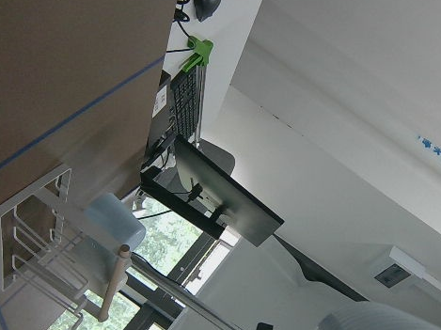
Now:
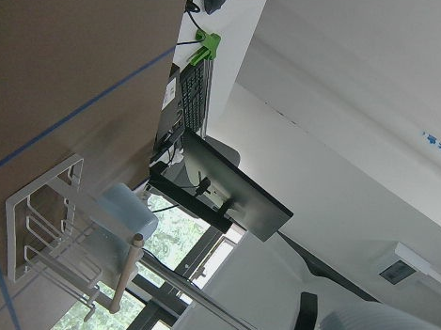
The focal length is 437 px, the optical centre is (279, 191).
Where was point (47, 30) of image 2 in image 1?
[31, 45]
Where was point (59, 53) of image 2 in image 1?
[44, 66]
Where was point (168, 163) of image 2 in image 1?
[162, 167]
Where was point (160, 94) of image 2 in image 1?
[150, 102]
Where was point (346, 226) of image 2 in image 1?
[341, 229]
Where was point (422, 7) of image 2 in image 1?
[418, 11]
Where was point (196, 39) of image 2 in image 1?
[188, 47]
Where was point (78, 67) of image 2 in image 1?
[64, 79]
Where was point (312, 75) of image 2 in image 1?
[308, 79]
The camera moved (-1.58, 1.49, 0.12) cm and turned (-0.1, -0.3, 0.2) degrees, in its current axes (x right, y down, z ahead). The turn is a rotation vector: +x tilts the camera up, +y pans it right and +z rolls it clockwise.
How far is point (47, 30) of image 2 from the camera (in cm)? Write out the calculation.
Match in image 1: (31, 45)
Lens distortion: small
Without the rotation = (31, 45) rotated by (0.1, 0.3, -0.2) degrees = (33, 45)
Shift in y = 45 − 30 = 15 px
Pixels from centre = 45 − 191 = -146 px
Depth = (focal length × move down − pixels from centre × move ahead) ÷ shift = (437 × 1.49 − (-146) × 0.12) ÷ 15 = (651.13 − (-17.52)) ÷ 15 = 668.65 ÷ 15 = 44.6 cm
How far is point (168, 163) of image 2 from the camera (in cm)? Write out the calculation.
Match in image 1: (162, 167)
Lens distortion: small
Without the rotation = (162, 167) rotated by (0.1, 0.3, -0.2) degrees = (164, 167)
Shift in x = 164 − 168 = -4 px, too small to triangulate
Depth ≈ 147.4 cm
